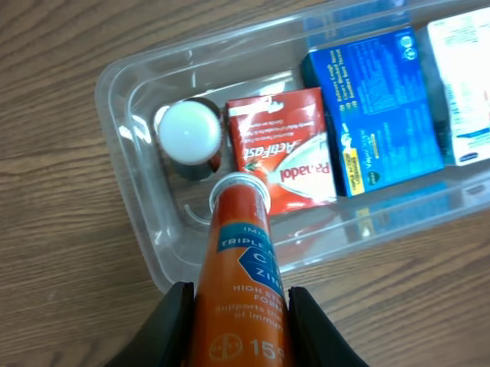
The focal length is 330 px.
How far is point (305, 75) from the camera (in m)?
0.261
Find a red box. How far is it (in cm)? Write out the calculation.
Position in the image: (277, 126)
Edges: (273, 95), (290, 211)
Apparent span = √((290 − 273)² + (211 − 95)²) = 117 px
Actual span ≈ 8.5 cm
Distance = focal length × actual span ÷ apparent span = 330 × 8.5 ÷ 117 = 24.0 cm
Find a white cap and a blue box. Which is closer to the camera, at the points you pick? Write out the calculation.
White cap: at (189, 126), depth ≈ 14.9 cm
Blue box: at (365, 71), depth ≈ 24.2 cm
Comparison: 14.9 < 24.2
Answer: white cap
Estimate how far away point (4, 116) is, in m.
0.254
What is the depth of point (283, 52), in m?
0.241
